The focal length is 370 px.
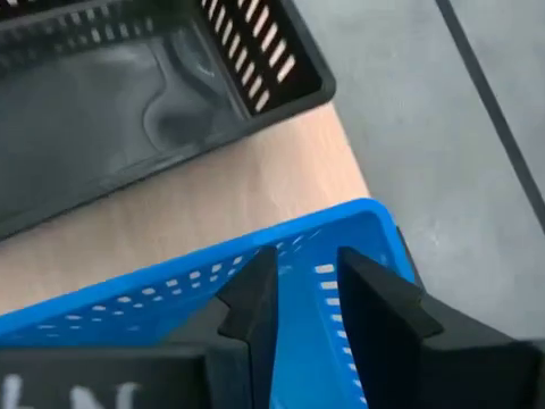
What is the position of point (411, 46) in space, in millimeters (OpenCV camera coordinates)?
(452, -515, 1190)

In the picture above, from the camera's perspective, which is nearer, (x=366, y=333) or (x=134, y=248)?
(x=366, y=333)

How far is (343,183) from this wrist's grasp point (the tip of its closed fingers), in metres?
0.25

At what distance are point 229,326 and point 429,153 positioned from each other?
1.18 meters

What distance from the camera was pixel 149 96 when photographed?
1.061 feet

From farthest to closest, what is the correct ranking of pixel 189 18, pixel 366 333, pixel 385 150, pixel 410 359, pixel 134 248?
pixel 385 150, pixel 189 18, pixel 134 248, pixel 366 333, pixel 410 359

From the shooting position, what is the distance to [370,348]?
0.08m

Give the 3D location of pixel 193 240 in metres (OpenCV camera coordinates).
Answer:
(-0.065, 0.030, 0.308)

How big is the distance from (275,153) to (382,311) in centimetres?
27.8

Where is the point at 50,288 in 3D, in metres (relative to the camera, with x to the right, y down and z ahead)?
(-0.164, 0.062, 0.274)

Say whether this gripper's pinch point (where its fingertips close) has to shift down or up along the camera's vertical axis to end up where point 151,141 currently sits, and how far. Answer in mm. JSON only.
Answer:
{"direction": "up", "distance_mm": 72}

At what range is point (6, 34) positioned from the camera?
304 mm

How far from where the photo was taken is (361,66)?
1126 millimetres

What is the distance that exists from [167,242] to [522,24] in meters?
1.59

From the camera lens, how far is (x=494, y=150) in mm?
1181

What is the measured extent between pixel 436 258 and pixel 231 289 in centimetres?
110.3

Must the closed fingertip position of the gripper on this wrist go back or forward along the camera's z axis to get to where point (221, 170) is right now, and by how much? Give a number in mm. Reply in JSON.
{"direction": "forward", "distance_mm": 217}

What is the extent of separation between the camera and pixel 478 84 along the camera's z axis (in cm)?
122.1

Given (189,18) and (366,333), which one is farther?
(189,18)

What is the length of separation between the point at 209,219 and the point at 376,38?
3.529ft

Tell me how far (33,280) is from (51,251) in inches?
0.91

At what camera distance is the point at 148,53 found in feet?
1.09

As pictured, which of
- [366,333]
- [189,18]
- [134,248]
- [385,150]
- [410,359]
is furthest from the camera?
[385,150]

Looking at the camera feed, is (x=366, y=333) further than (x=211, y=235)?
No

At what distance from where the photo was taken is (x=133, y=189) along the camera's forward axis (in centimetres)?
30.4

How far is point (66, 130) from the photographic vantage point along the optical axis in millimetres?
300

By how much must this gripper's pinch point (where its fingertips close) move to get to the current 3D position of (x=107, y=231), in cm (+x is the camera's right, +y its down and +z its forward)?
(-14.2, 0.2, 18.3)
